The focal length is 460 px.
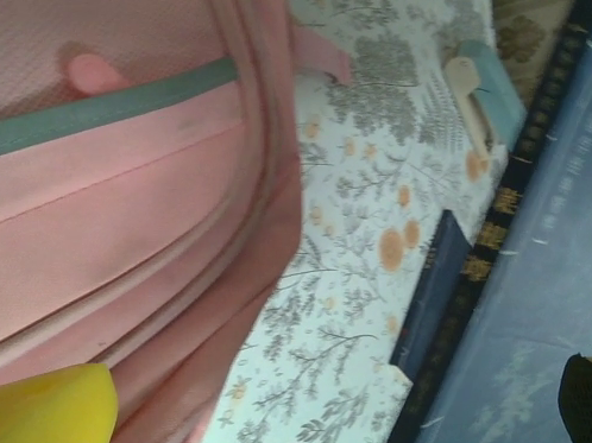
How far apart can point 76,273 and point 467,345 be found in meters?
0.118

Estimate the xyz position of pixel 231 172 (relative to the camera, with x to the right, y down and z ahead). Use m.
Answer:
(-0.026, -0.020, 0.192)

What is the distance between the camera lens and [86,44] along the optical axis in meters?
0.160

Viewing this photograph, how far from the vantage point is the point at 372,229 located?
394 millimetres

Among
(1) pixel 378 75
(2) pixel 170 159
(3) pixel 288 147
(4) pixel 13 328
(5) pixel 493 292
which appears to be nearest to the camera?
(5) pixel 493 292

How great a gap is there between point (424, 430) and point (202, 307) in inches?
3.98

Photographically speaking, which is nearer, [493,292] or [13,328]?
[493,292]

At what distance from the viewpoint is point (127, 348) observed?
167 mm

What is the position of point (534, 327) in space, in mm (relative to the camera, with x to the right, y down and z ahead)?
(64, 28, 119)

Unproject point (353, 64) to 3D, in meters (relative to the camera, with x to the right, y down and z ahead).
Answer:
(0.048, -0.130, 0.379)

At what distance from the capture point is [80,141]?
0.148 meters

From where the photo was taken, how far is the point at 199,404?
0.179 metres

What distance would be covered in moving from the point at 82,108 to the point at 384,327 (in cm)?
31.9

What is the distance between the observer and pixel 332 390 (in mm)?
350

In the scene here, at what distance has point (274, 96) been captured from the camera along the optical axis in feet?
0.708

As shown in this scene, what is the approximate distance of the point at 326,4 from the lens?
1.160ft

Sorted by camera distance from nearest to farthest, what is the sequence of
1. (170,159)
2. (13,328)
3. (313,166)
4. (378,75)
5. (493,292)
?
(493,292) < (13,328) < (170,159) < (313,166) < (378,75)

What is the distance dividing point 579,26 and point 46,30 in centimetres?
15.2

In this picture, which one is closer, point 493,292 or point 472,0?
point 493,292

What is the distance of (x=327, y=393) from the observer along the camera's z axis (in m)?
0.345

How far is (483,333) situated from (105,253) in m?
0.118

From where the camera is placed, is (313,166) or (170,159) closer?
(170,159)
